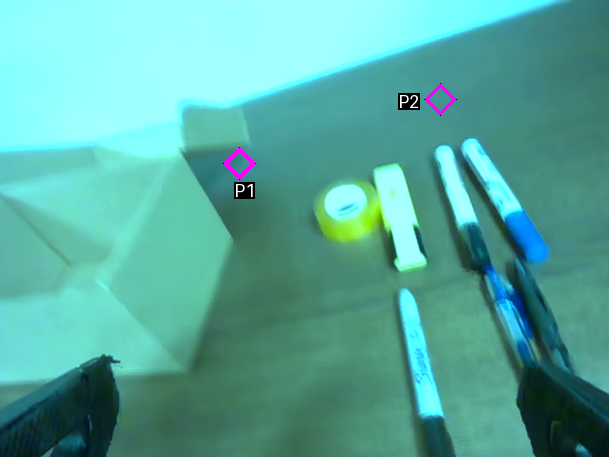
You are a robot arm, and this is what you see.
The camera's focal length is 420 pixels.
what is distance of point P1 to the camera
48.7 centimeters.
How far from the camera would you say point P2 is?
45.3 centimeters.
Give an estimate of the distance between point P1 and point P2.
23.8 centimeters.
